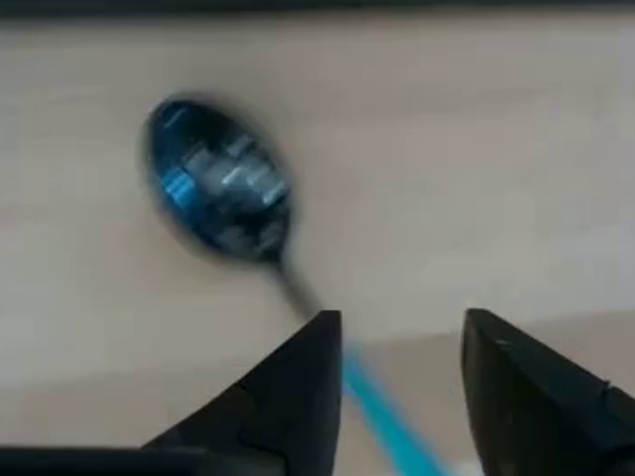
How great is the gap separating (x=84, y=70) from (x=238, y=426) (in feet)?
0.396

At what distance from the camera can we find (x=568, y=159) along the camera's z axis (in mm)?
182

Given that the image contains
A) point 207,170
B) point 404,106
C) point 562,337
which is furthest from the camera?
point 562,337

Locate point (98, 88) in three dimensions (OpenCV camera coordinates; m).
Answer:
(-0.057, -0.039, 0.153)

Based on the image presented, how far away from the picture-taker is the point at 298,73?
162 millimetres

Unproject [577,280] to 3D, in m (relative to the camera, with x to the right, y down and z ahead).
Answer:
(0.087, 0.014, 0.190)

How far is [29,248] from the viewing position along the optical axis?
0.156m

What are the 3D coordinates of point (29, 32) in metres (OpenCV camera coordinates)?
(-0.073, -0.052, 0.148)

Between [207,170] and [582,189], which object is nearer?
[207,170]

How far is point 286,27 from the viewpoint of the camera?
6.27 inches

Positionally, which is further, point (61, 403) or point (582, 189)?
point (582, 189)

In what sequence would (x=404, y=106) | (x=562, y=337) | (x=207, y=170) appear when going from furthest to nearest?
(x=562, y=337), (x=404, y=106), (x=207, y=170)

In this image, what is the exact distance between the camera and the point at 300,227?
16.9 centimetres

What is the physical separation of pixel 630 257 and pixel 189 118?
0.151m

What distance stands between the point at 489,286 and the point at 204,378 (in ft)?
0.306

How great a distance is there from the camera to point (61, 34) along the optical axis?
0.149m

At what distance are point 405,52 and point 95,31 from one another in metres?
0.085

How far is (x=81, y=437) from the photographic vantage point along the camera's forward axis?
0.167 m

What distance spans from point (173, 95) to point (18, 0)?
41mm

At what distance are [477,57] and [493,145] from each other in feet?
0.088

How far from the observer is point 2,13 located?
143 mm

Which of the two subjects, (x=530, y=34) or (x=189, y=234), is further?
(x=530, y=34)

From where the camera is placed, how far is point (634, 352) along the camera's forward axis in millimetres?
199
